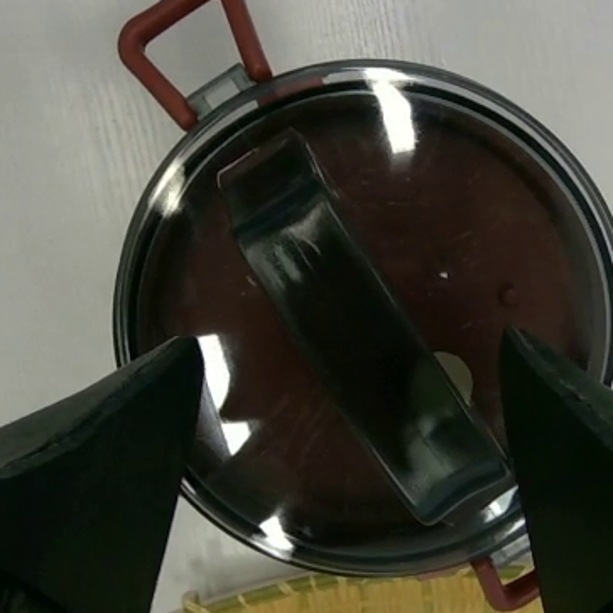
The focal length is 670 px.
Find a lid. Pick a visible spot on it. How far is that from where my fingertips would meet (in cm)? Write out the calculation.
Where the fingertips would meet: pixel (350, 346), depth ≈ 14.9 cm
Lid: pixel (348, 233), depth ≈ 14.8 cm
Ahead = object depth − fingertip depth = 14.8 − 14.9 = -0.1 cm
Right of the fingertips ≈ 0.0 cm
Down from the fingertips ≈ -2.5 cm
Total distance = √(ahead² + right² + down²) = √((-0.1)² + 0.0² + (-2.5)²) = 2.5 cm
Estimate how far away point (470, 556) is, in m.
0.19
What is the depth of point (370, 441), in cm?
15.2
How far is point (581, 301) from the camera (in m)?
0.19
